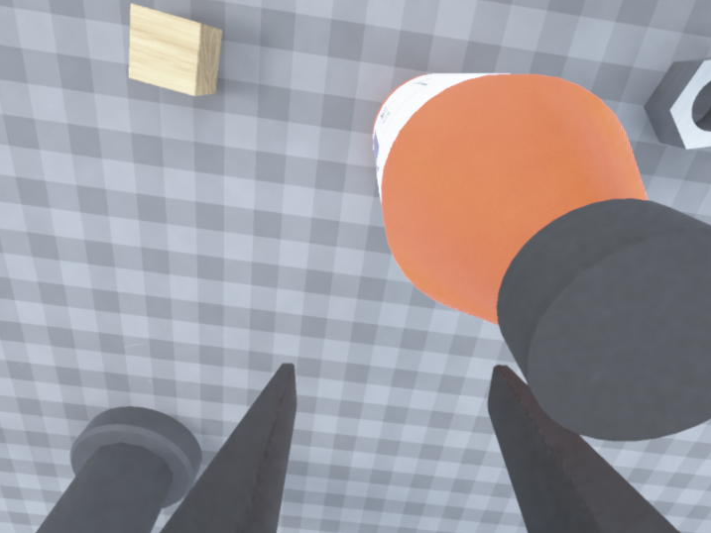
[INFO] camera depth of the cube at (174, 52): 17.8 cm
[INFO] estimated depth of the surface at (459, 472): 32.5 cm
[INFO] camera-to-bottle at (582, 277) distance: 4.5 cm
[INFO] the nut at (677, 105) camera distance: 19.1 cm
